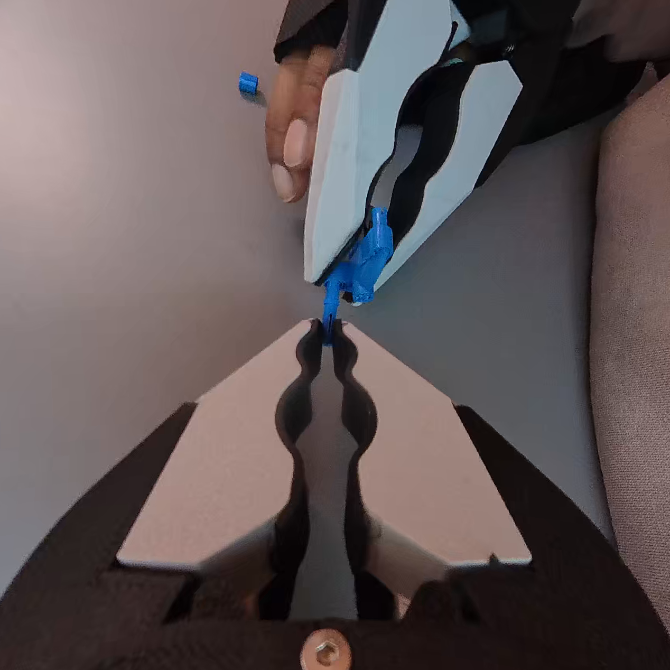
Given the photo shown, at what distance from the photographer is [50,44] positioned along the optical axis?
0.638ft

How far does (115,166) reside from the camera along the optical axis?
18.0 centimetres

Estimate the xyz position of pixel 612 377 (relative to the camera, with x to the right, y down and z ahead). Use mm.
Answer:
(131, 21, 203)

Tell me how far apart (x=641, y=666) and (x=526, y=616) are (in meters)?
0.013

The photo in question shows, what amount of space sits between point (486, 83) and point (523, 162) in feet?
0.357

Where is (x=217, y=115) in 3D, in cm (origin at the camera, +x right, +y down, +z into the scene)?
(-5.5, -10.1, 20.5)

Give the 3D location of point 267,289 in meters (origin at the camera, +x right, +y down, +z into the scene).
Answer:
(-0.028, -0.018, 0.177)

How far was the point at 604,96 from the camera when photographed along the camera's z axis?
0.277m

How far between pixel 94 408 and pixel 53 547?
0.088 meters

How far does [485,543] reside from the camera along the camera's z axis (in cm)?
6.5

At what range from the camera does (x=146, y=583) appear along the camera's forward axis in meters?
0.058

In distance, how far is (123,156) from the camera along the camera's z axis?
0.183m

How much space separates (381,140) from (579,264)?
15.1cm

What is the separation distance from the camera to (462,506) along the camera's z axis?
0.071m

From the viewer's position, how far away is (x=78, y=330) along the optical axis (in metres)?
0.150

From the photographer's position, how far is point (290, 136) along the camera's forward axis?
0.514ft
